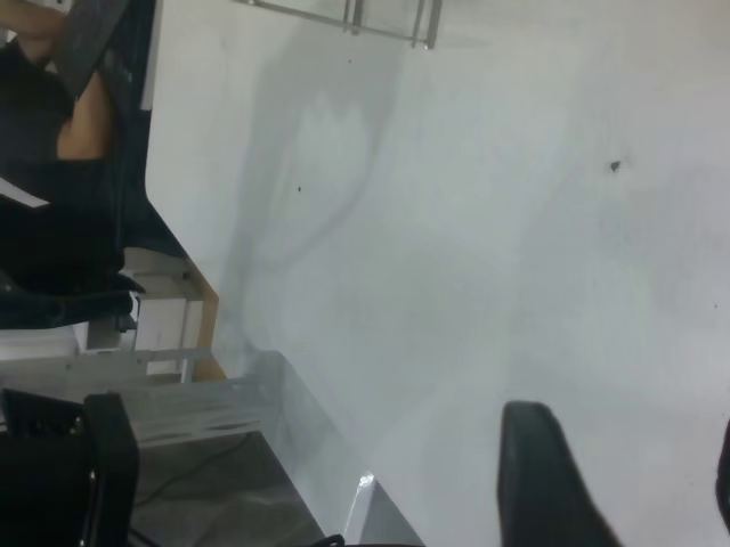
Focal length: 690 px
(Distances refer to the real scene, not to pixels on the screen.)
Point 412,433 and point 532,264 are 14.0 cm apart.
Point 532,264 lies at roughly 33.1 cm from the camera.
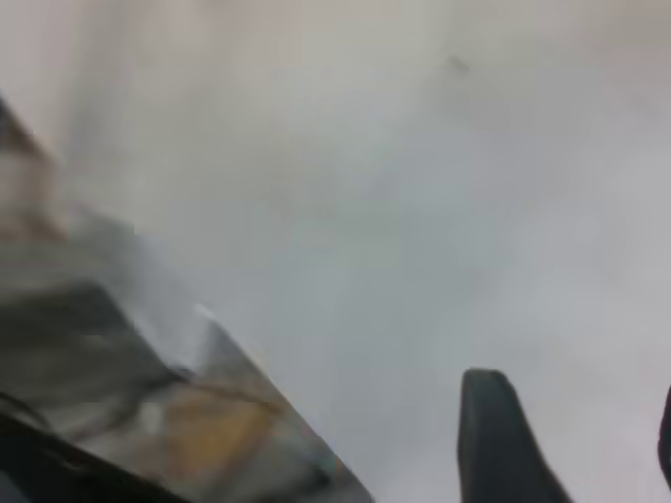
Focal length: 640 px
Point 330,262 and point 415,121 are 10.2 cm apart.
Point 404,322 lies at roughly 34.0 cm from the camera.
